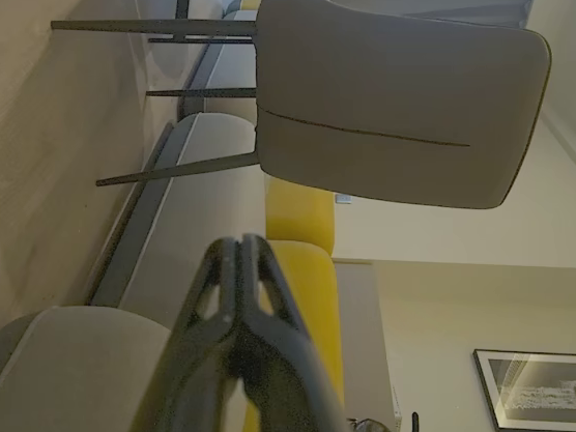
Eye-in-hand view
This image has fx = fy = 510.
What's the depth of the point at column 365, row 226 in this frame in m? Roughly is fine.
2.9 m
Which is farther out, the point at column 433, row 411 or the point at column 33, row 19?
The point at column 433, row 411
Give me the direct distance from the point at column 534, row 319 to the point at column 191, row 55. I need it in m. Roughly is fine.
2.2 m
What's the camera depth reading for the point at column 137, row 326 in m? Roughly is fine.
0.7 m
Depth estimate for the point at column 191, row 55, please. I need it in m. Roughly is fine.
2.0 m
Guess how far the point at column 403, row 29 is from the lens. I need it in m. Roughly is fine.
0.9 m
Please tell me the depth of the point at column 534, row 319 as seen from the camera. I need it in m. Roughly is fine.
2.8 m
